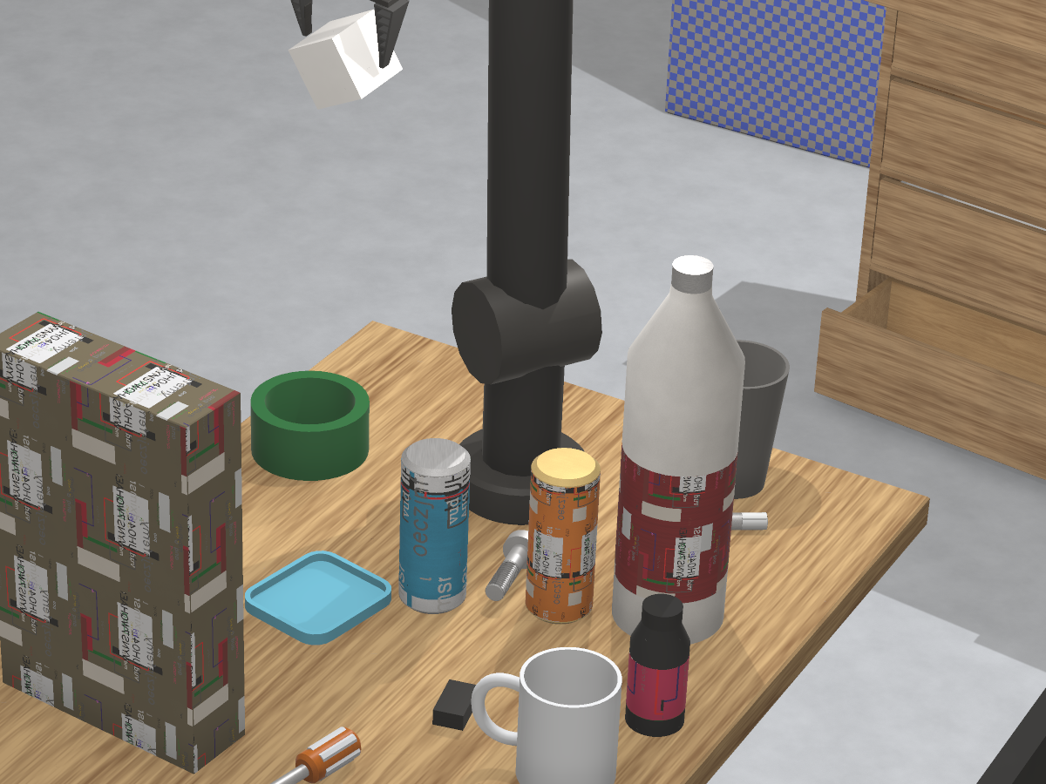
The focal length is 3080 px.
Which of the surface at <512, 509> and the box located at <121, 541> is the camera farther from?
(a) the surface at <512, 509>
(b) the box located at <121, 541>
a

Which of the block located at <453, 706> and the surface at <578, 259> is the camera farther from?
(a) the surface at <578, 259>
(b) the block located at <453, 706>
a

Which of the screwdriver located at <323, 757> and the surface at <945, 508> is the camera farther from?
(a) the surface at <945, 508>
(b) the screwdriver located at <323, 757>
a

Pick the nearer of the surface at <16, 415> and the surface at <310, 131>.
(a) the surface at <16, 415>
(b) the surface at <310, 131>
a

